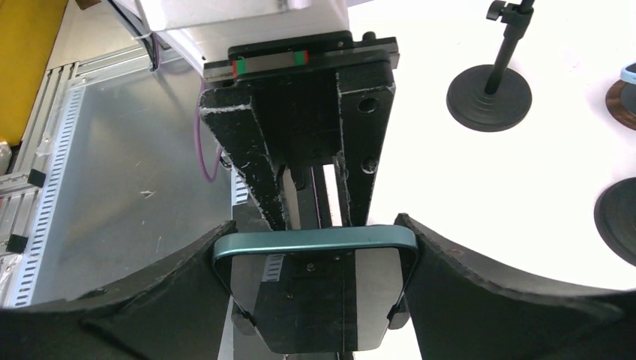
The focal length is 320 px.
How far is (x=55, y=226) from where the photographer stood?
545mm

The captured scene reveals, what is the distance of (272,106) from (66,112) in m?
0.740

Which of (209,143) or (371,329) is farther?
(209,143)

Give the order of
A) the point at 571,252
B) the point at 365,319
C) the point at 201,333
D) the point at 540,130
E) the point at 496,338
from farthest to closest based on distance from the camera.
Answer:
the point at 540,130 → the point at 571,252 → the point at 365,319 → the point at 201,333 → the point at 496,338

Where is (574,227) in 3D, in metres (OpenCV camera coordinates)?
(0.303, 0.053, 0.380)

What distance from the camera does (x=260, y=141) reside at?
143 millimetres

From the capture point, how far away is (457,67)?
513 mm

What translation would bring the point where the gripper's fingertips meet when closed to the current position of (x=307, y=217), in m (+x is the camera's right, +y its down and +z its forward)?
(-0.015, 0.031, 0.308)

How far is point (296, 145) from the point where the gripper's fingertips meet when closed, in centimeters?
4.5

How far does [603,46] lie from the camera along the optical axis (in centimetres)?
47.4

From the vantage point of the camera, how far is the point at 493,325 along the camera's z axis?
0.066 meters

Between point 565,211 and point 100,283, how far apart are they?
64.3cm

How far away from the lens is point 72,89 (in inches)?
27.59

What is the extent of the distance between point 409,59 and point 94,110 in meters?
0.621

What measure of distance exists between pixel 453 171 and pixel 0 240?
28.25 inches

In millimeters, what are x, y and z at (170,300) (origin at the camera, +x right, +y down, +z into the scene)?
(-38, 30, 82)

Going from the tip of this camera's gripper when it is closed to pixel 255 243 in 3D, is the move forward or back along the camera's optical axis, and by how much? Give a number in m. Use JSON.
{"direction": "back", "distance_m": 0.043}

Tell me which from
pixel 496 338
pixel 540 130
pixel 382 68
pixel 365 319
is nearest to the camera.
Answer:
pixel 496 338

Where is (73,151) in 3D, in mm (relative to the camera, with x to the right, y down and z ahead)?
(-469, -61, 614)

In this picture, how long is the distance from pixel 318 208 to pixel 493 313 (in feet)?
1.299

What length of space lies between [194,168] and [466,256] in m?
0.510

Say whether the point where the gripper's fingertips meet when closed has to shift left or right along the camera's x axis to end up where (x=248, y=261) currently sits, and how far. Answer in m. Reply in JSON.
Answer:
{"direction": "left", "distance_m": 0.022}

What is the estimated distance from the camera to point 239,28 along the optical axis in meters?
0.125

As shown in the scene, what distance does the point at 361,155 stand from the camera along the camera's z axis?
0.495 feet

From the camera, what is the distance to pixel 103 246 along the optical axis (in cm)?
50.8

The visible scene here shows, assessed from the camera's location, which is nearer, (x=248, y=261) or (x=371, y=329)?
(x=248, y=261)
